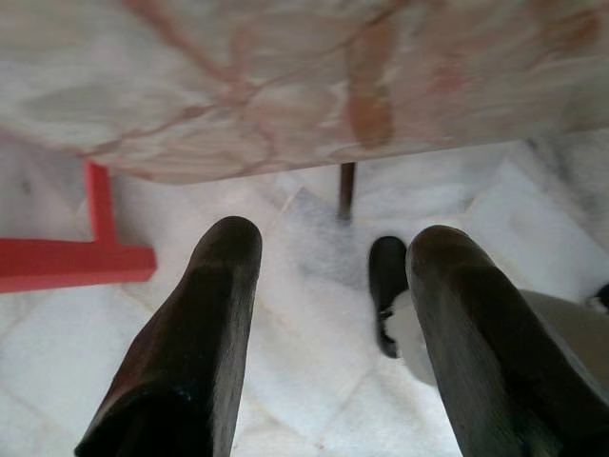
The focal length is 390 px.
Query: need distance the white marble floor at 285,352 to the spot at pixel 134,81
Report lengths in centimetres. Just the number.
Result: 57.3
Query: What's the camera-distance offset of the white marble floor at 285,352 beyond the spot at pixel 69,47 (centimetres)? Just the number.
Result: 52.6
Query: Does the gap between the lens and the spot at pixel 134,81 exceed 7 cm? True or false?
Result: true
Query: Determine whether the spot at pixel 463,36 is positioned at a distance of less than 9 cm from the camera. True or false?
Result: false
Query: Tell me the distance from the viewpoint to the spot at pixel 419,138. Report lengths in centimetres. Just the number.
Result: 32.6
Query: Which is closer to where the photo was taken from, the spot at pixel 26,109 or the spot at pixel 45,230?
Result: spot at pixel 26,109
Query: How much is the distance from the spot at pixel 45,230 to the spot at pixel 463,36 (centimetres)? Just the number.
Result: 80.1
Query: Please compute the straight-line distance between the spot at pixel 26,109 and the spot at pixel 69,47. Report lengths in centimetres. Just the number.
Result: 7.0
